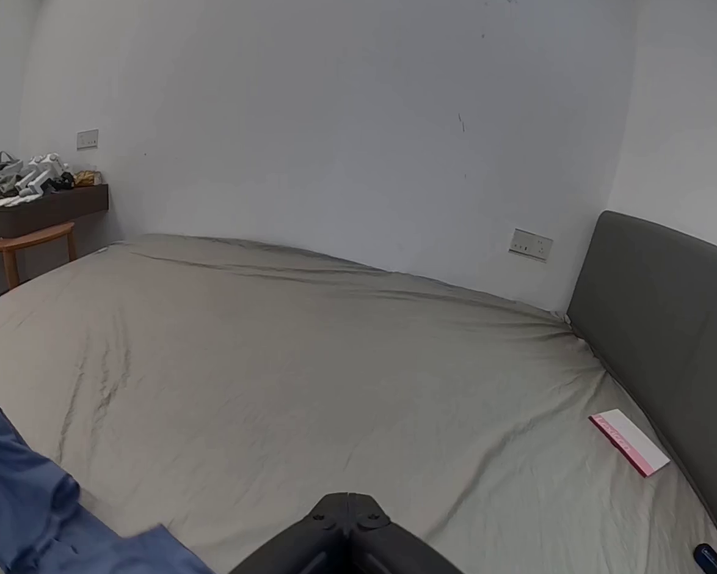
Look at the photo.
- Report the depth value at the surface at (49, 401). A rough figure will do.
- It's about 428 mm away.
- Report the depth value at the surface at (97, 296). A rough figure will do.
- It's about 826 mm away.
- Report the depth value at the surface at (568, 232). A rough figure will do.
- It's about 1276 mm away.
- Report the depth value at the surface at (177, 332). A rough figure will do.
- It's about 720 mm away.
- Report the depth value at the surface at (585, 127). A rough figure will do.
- It's about 1133 mm away.
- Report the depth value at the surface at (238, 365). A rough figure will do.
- It's about 646 mm away.
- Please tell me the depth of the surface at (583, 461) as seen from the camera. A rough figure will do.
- Looks like 523 mm.
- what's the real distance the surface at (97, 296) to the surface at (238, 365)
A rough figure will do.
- Close to 569 mm.
